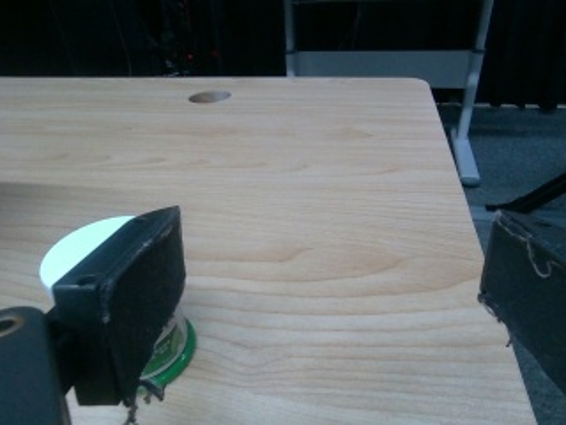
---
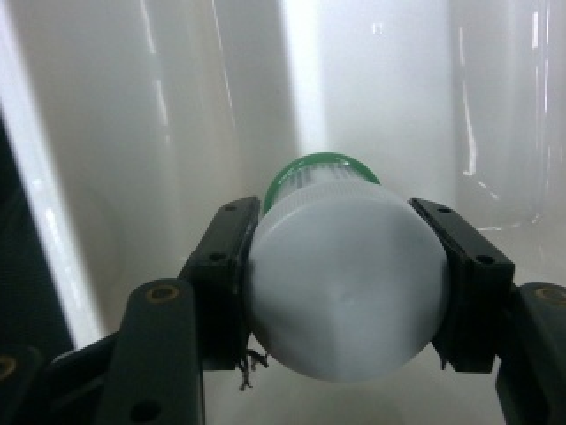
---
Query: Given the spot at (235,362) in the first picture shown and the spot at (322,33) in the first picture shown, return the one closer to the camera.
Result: the spot at (235,362) in the first picture shown
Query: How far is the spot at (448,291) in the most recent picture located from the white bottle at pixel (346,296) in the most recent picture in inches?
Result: around 0.9 inches
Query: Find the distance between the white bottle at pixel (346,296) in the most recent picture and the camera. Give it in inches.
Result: around 3.1 inches
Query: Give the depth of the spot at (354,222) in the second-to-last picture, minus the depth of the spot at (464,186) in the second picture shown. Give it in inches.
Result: 1.3 inches
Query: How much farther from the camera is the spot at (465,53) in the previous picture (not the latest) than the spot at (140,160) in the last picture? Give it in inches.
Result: 51.6 inches
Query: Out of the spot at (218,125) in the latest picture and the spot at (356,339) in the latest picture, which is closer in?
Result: the spot at (356,339) in the latest picture
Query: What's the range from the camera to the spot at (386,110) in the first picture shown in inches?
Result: around 15.0 inches
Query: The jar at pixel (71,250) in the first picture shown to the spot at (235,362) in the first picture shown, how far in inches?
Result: around 2.9 inches
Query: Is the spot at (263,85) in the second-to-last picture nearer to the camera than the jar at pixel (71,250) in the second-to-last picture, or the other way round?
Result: the jar at pixel (71,250) in the second-to-last picture
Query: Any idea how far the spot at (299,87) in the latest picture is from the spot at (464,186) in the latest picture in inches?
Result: around 3.8 inches
